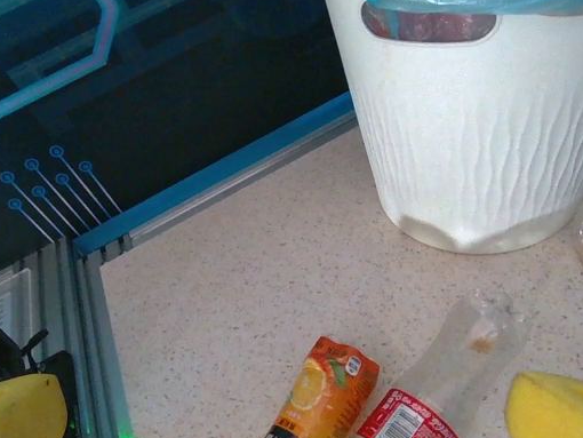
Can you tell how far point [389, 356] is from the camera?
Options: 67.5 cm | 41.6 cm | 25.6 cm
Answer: 41.6 cm
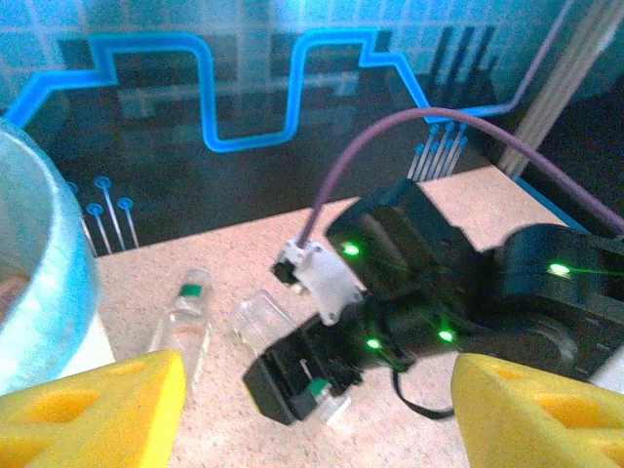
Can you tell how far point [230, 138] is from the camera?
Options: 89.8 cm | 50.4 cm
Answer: 50.4 cm
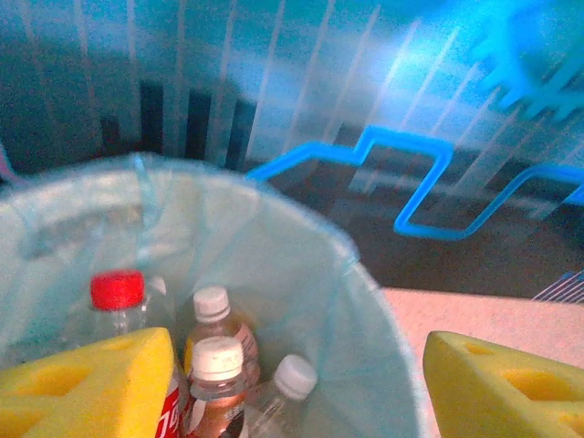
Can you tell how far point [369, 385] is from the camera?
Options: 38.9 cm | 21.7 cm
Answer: 21.7 cm
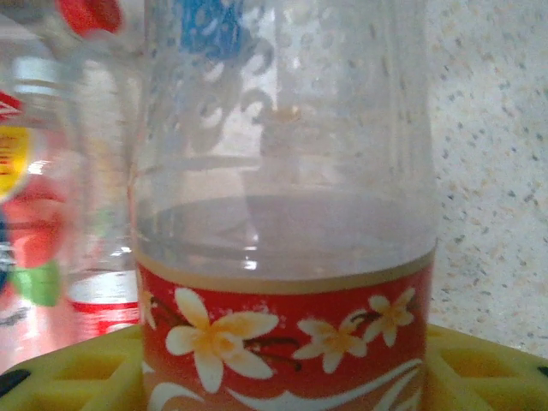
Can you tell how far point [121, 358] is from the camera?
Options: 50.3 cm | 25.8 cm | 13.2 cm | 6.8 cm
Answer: 6.8 cm
